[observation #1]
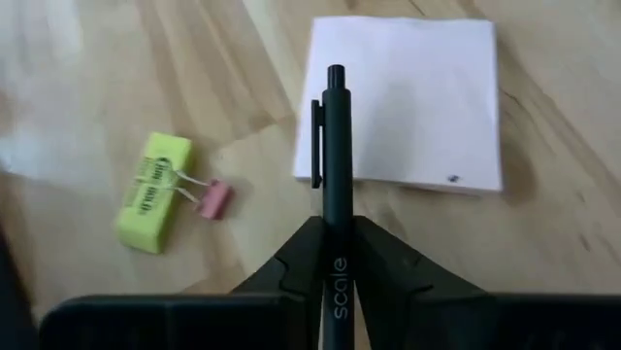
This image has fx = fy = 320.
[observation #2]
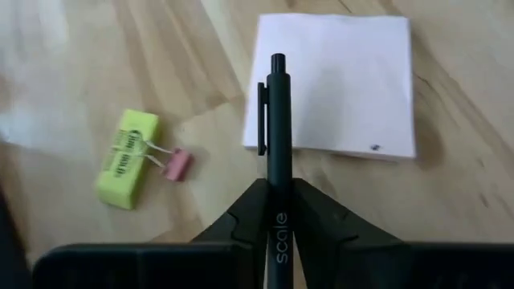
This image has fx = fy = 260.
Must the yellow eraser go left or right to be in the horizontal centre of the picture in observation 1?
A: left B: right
B
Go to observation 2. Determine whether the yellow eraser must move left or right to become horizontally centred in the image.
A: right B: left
A
